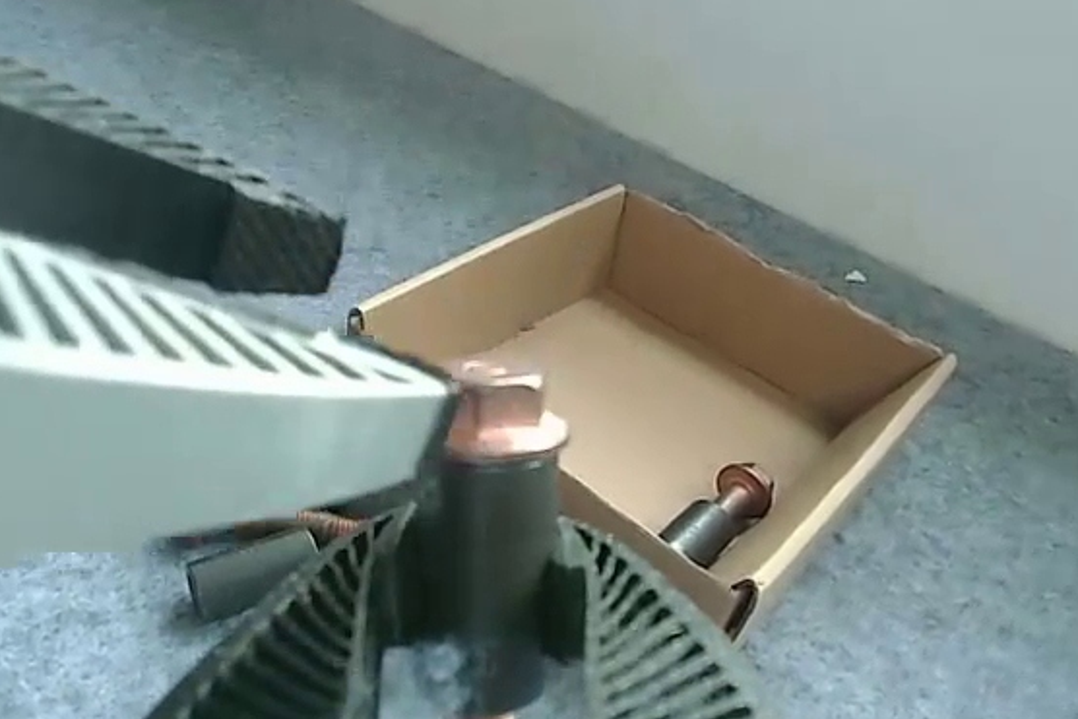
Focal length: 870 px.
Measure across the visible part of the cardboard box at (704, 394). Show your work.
Real size: about 15.4 cm
Opposite edges: (494, 240), (852, 502)
Apparent size = sqrt((852 - 494)^2 + (502 - 240)^2) = 444 px
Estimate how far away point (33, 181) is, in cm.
10.3
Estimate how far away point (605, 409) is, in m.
0.338
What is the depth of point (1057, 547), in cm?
32.1
